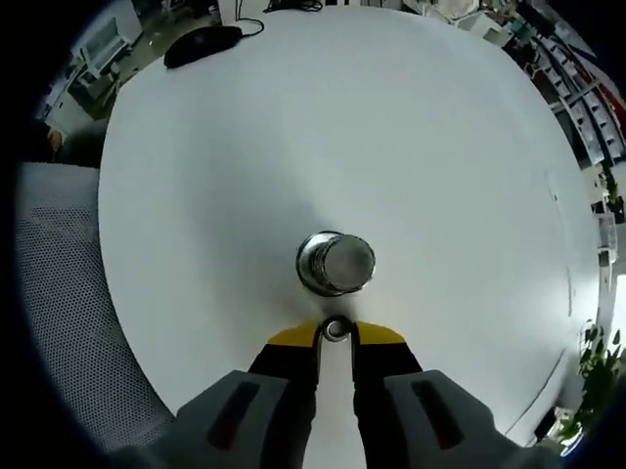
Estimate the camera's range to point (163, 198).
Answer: Around 13.5 cm.
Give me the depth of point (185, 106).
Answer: 15.0 cm, roughly.
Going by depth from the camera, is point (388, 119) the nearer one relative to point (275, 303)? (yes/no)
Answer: no
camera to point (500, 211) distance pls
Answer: Maybe 17.4 cm.
